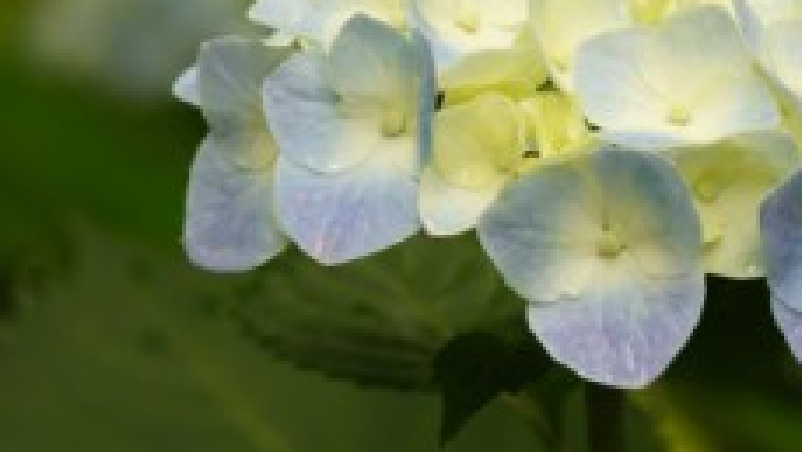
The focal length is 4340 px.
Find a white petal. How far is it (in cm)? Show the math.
Position in the image: (348, 208)
Opposite edges: (278, 208), (415, 208)
Size in pixels = 415 - 278 = 137 px
True size ≈ 2.1 cm
Distance from the camera = focal length · true size / size in pixels = 4340 · 2.1 / 137 = 66.5 cm
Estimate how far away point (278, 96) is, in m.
0.672
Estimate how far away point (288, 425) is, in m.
0.897
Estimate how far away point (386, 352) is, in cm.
72.7
